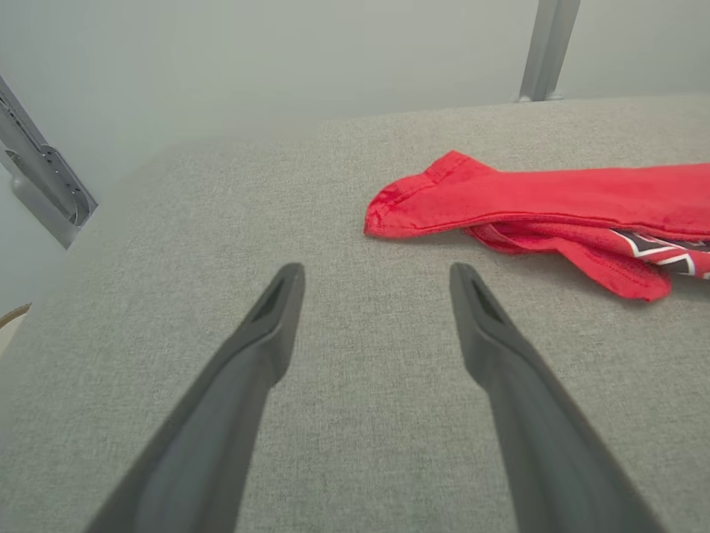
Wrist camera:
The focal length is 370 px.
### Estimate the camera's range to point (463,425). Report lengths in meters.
Somewhere near 0.192 m.

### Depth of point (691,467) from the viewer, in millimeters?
The depth is 170 mm.

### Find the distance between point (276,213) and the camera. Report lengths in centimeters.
Close to 30.9 cm.

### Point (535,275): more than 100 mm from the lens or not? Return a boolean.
true

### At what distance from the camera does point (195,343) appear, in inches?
It's 9.3 in away.

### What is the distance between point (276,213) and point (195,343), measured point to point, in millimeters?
Roughly 125 mm.

